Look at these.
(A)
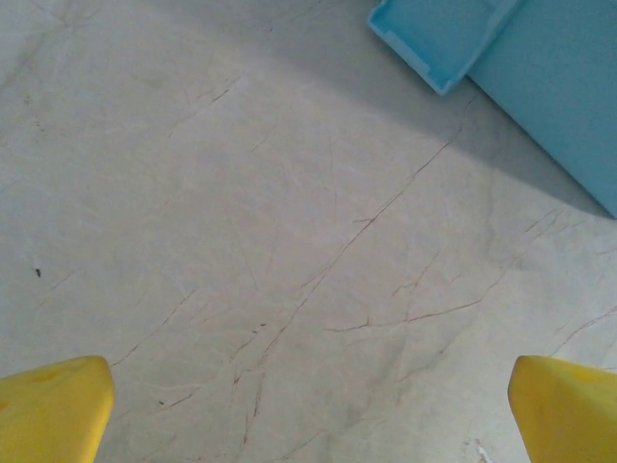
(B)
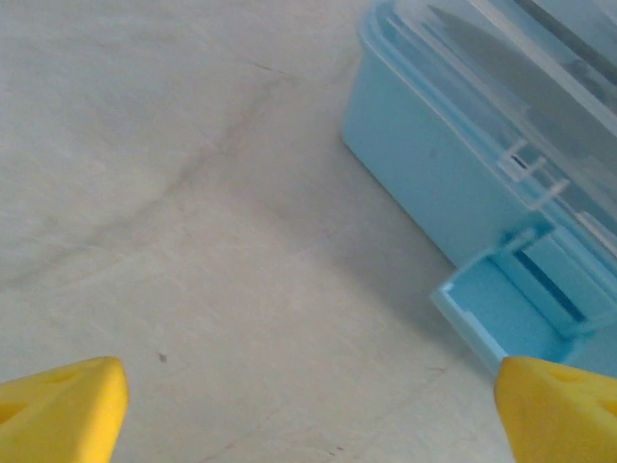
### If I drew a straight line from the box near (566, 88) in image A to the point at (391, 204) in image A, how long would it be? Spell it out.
Seven centimetres

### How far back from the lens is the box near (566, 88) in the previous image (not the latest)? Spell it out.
Thirteen centimetres

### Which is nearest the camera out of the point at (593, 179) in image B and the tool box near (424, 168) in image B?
The point at (593, 179) in image B

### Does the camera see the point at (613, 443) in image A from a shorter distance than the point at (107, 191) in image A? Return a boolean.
True

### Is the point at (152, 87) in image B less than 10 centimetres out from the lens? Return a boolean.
False

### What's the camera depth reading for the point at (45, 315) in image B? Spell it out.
Sixteen centimetres

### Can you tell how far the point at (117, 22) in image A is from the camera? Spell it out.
Seventeen centimetres

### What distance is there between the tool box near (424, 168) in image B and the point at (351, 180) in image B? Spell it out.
Five centimetres

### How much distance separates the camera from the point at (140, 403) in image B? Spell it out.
Fifteen centimetres

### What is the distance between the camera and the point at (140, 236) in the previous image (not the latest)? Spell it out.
Fourteen centimetres

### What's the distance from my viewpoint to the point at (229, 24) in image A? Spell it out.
Seventeen centimetres

